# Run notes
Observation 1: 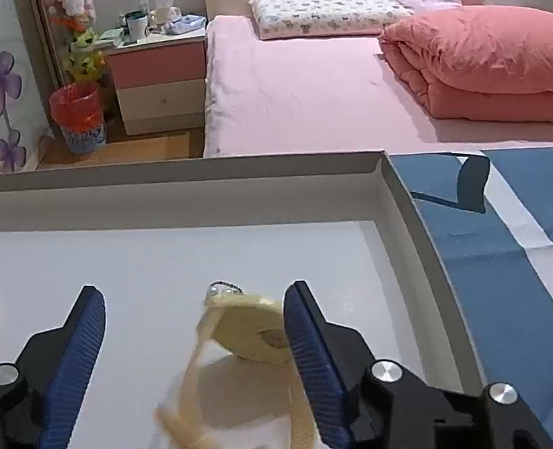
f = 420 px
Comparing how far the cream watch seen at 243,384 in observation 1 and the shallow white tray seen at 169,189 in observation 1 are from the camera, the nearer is the cream watch.
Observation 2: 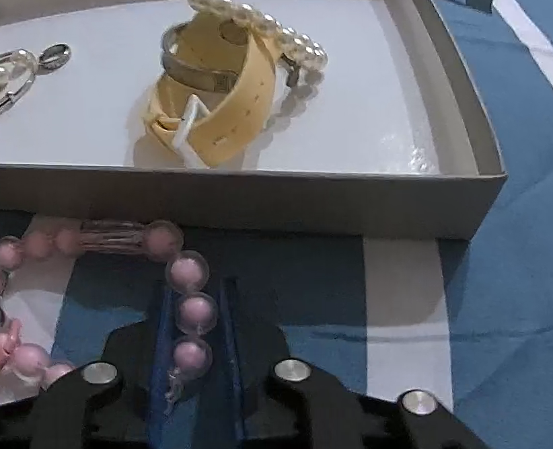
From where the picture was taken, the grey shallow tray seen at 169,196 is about 12.7 cm away.
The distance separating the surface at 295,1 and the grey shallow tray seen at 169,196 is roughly 18.1 cm.
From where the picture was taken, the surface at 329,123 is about 17.6 cm away.
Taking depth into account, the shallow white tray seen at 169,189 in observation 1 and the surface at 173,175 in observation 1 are 1.0 cm apart.
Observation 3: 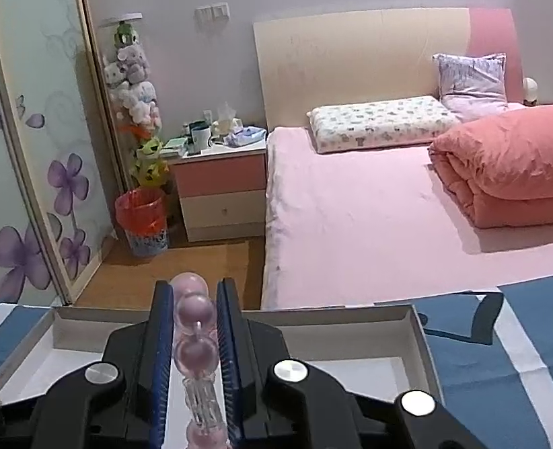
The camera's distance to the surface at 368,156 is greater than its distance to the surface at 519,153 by 64.4 cm.
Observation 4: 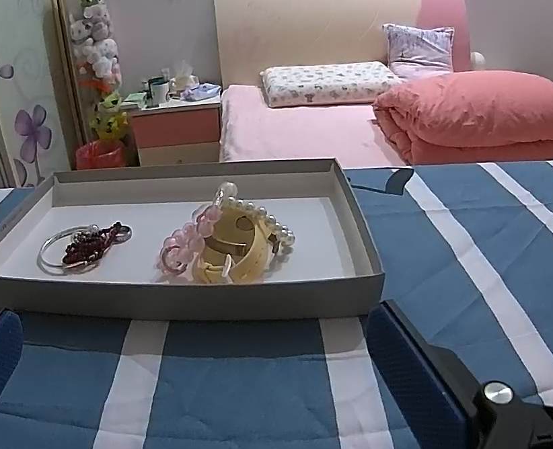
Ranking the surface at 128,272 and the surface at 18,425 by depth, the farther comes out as the surface at 128,272.
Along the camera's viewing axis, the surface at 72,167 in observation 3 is 176.7 cm out.
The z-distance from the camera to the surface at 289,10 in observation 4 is 202.2 cm.
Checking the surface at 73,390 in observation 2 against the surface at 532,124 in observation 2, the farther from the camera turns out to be the surface at 532,124 in observation 2.
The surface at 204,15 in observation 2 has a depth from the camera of 16.6 cm.
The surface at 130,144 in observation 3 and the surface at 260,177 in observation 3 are 74.9 cm apart.
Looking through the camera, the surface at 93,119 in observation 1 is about 172.5 cm away.
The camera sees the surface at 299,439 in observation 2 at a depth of 7.0 cm.
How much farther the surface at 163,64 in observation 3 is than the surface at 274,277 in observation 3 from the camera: 104.5 cm.
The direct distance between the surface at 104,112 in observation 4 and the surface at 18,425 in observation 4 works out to 210.4 cm.
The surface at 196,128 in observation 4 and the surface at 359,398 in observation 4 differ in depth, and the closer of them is the surface at 359,398 in observation 4.
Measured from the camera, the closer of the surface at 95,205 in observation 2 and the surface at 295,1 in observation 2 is the surface at 95,205 in observation 2.
